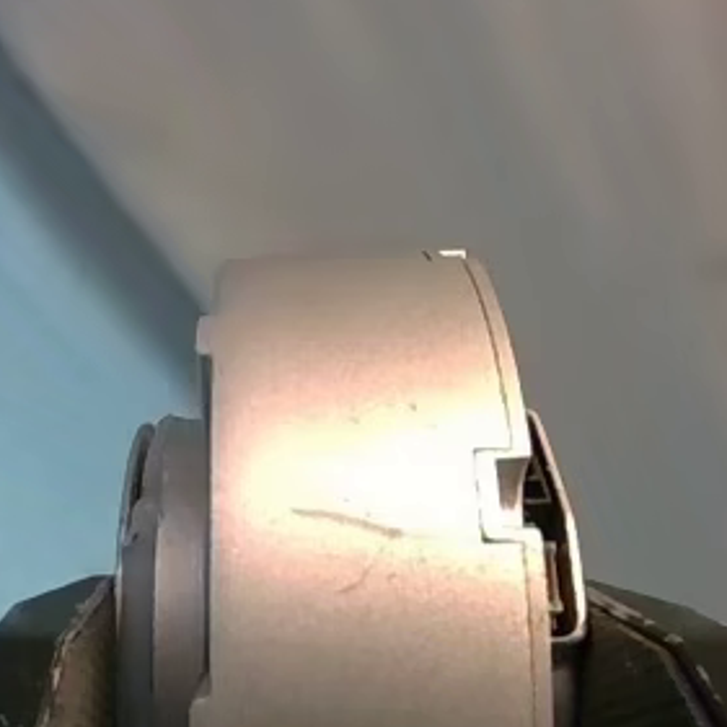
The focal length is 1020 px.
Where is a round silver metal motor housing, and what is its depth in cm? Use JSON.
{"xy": [350, 585], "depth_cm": 8.3}
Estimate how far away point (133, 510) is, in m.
0.099
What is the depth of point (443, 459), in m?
0.089
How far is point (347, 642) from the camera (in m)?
0.082
